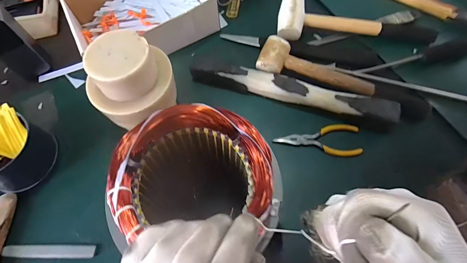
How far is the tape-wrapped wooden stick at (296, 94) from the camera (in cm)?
43.7
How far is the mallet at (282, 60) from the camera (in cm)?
45.0
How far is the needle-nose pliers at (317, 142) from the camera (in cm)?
41.3
